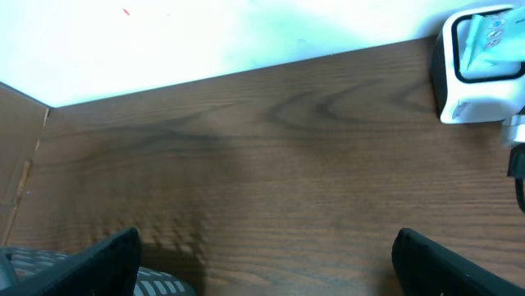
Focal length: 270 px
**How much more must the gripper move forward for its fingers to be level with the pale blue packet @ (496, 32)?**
Approximately 26.5 cm

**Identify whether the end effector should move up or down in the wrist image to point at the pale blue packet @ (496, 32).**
Up

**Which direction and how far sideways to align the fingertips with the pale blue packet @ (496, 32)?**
Right by 27.0 cm

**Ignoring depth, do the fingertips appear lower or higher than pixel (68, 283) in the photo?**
Higher

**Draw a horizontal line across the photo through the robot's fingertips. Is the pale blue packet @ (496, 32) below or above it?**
Above

